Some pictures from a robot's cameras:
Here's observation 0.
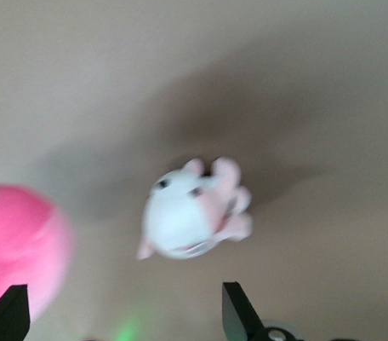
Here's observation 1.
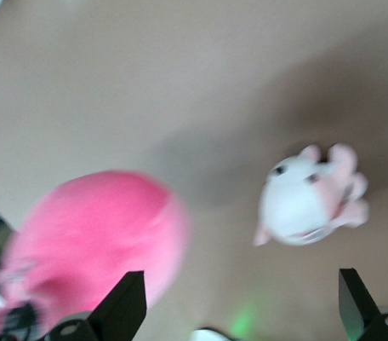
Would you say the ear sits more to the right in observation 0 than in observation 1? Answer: No
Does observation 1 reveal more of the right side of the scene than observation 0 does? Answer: No
